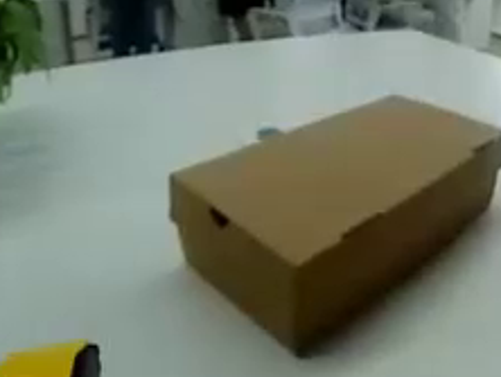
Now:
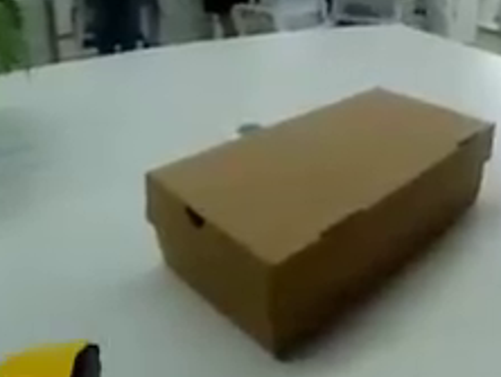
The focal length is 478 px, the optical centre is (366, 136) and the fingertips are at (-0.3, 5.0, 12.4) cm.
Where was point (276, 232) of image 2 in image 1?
[298, 234]
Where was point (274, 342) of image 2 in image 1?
[293, 339]
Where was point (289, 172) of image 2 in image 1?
[310, 176]
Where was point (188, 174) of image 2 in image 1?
[210, 177]
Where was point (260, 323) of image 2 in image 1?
[280, 322]
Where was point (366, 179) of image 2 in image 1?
[385, 183]
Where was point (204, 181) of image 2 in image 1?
[226, 183]
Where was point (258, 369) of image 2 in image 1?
[276, 366]
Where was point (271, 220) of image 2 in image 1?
[294, 221]
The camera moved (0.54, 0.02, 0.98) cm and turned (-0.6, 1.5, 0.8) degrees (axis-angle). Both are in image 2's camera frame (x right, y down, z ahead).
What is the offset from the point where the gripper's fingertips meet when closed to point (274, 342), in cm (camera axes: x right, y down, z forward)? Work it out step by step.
Match in image 1: (293, 339)
Lens distortion: too large to triangulate
Depth by eye ≈ 29.5 cm
Right of the camera ≈ -6.2 cm
Down from the camera ≈ 13.8 cm
From the fingertips = (right, down, depth) - fingertips = (-6.2, 13.8, 29.5) - (-0.3, 5.0, 12.4) = (-5.9, 8.8, 17.1) cm
If I closed now, would that point be between the fingertips? no
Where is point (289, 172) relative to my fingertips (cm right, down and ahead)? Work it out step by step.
Match in image 1: (310, 176)
Lens distortion: small
Corrected for the turn = (310, 176) rotated by (0.6, -1.5, -0.8) degrees = (298, 172)
Shift in x = 298 - 289 = 9 px, too small to triangulate
Depth by eye ≈ 36.7 cm
Right of the camera = (x - centre x) · depth / focal length = (289 - 366) · 36.7 / 478 = -5.9 cm
Down from the camera = (y - centre y) · depth / focal length = (172 - 136) · 36.7 / 478 = 2.8 cm
From the fingertips = (right, down, depth) - fingertips = (-5.9, 2.8, 36.7) - (-0.3, 5.0, 12.4) = (-5.6, -2.2, 24.3) cm
If I closed now, would that point be between the fingertips? no
